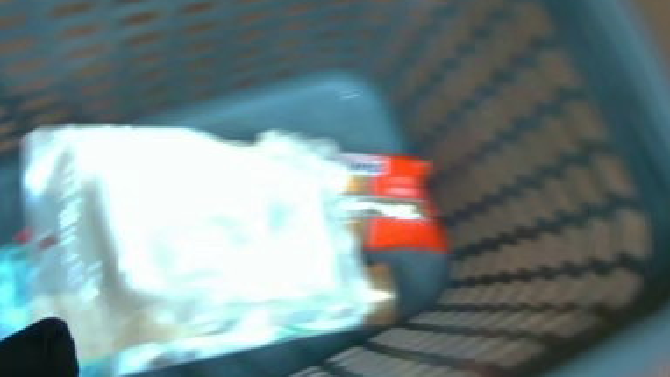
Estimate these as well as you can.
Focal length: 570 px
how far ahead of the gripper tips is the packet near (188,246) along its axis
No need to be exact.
27cm
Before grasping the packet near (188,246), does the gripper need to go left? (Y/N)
Y
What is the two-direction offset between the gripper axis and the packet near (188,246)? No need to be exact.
Left 13cm, down 17cm
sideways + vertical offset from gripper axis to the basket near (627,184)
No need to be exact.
Right 15cm, down 9cm
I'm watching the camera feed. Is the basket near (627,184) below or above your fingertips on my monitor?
Above
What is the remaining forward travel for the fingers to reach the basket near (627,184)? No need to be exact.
21cm
